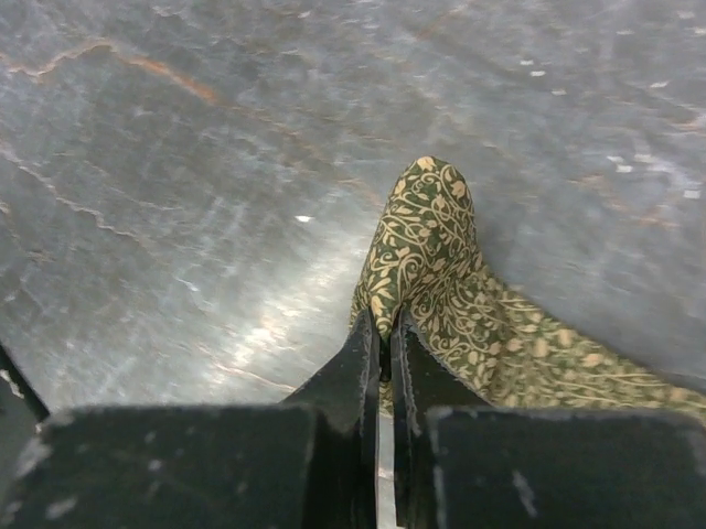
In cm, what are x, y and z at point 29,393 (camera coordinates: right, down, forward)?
(-16.5, 6.6, 25.6)

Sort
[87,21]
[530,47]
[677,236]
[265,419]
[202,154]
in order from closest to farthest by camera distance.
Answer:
[265,419] < [677,236] < [530,47] < [202,154] < [87,21]

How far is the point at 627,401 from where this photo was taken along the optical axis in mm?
191

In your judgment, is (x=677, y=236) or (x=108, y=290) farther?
(x=108, y=290)

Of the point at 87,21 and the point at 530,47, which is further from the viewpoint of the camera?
the point at 87,21

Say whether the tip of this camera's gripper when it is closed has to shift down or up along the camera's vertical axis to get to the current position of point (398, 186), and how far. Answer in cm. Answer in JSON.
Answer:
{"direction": "up", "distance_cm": 4.1}

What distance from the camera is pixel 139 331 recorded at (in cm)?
24.6

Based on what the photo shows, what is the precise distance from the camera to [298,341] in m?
0.230

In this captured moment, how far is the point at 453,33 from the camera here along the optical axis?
0.758 feet

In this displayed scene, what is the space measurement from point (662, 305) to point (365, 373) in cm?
17.1

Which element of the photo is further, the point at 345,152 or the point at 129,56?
the point at 129,56

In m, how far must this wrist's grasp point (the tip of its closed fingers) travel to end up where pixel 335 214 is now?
0.095

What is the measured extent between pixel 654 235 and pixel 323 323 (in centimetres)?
15.7

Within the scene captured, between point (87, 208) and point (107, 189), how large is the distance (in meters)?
0.015

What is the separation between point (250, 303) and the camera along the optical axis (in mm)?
236

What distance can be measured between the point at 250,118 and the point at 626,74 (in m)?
0.183

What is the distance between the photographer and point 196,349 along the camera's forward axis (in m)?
0.239

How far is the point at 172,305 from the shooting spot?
0.244 m

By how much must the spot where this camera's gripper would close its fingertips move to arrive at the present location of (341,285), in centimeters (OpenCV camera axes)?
(-1.6, -0.7, 8.0)

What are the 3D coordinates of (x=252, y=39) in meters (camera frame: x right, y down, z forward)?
(-0.052, -0.117, 0.252)

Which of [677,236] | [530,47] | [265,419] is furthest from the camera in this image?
[530,47]

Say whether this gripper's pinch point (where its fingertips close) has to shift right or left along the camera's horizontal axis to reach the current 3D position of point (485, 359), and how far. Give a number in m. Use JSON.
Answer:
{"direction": "right", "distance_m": 0.045}

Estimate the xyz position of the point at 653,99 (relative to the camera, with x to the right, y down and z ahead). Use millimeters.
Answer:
(139, -77, 209)

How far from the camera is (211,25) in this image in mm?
257

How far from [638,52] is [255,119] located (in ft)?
0.617

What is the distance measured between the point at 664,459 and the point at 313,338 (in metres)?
0.204

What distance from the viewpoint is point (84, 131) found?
265 mm
